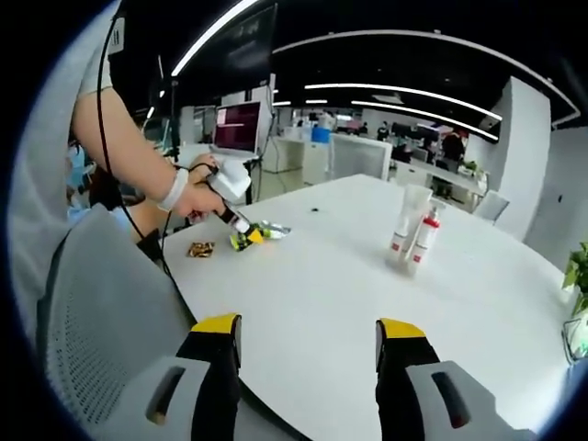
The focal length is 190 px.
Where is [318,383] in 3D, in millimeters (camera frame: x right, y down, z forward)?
(15, 195, 192)

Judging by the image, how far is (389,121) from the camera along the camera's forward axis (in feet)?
15.165

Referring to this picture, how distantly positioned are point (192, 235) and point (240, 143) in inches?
19.18

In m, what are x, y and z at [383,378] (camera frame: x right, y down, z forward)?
(0.034, 0.065, 0.062)

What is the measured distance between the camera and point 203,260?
15.04 inches

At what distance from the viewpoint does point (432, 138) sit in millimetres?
3639

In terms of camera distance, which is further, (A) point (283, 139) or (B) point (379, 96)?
(B) point (379, 96)

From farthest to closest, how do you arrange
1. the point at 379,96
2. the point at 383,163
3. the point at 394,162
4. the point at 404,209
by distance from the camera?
the point at 379,96
the point at 394,162
the point at 383,163
the point at 404,209

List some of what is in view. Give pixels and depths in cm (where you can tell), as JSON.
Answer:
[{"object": "tube", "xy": [262, 232]}, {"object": "small dark-and-gold packet", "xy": [201, 249], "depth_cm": 41.4}]

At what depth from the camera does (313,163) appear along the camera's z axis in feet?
9.796

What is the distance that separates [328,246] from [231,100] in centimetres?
483.7

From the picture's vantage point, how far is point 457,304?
0.298m

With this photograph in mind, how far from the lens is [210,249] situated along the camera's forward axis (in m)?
0.416

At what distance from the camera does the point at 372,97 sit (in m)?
4.547

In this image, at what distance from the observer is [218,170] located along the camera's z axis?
32.0 cm

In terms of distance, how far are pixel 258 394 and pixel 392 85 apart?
18.197ft

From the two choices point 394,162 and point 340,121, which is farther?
point 340,121

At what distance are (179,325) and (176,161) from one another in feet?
4.702
